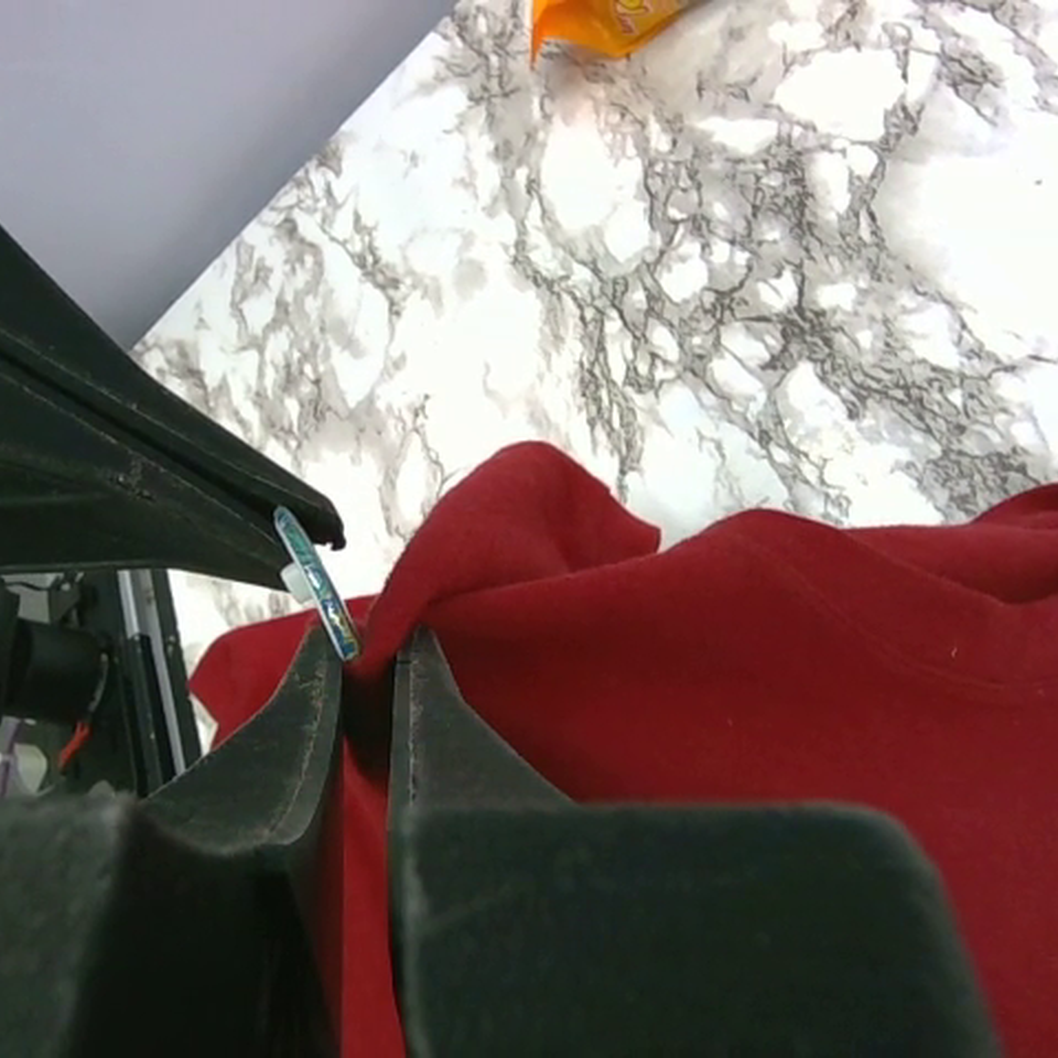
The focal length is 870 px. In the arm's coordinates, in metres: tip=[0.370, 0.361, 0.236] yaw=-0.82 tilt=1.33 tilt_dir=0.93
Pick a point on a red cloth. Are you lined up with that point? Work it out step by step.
Red cloth: pixel (922, 673)
Spot straight below the gripper: (750, 775)
Error right in the picture ≈ 0.070 m
Error up in the picture ≈ 0.008 m
Picture right, in the arm's axes = (cos(yaw), sin(yaw)) = (cos(-0.82), sin(-0.82)) = (0.682, -0.731)
Picture up, in the arm's axes = (-sin(yaw), cos(yaw)) = (0.731, 0.682)
Move = error right × picture right + error up × picture up = 0.070 × (0.682, -0.731) + 0.008 × (0.731, 0.682) = (0.054, -0.046) m
Target = tip + move = (0.370, 0.361) + (0.054, -0.046) = (0.424, 0.315) m
Length of the move = √(0.054² + (-0.046)²) = 0.071 m
Lined up (within 0.02 m)? 0.071 ≥ 0.02, so no
